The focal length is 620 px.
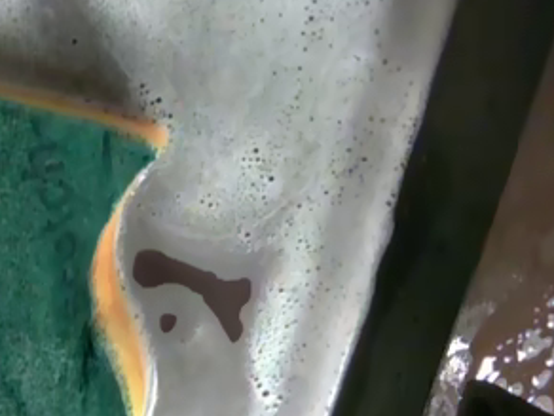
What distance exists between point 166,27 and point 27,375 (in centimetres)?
10.3

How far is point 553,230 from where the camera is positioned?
0.786ft

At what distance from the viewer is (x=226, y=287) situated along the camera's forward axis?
0.201 metres

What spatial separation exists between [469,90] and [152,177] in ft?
0.350

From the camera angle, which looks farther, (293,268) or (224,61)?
(293,268)

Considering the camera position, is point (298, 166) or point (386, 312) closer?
point (298, 166)

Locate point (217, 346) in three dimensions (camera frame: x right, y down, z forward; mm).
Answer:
(-20, 46, 204)

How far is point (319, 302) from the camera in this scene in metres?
0.213

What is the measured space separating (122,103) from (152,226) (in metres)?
0.039

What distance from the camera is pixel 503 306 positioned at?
240 mm

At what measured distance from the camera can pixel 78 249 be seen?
147 mm

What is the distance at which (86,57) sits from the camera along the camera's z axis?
0.169 m

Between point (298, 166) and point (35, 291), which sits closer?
point (35, 291)

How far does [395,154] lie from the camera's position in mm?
210

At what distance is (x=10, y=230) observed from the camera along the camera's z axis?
139 mm

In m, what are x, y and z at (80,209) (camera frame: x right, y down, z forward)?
(-0.048, 0.000, 0.146)

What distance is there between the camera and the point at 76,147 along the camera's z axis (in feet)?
0.469

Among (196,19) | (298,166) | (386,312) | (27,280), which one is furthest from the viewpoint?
(386,312)

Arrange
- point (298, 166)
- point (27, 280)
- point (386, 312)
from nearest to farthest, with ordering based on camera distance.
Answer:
point (27, 280) < point (298, 166) < point (386, 312)

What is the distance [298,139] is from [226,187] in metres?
0.027

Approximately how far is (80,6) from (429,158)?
12.1cm

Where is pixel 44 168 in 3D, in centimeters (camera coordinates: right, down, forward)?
(-5.5, -1.0, 14.0)

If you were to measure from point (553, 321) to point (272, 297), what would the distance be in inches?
4.36
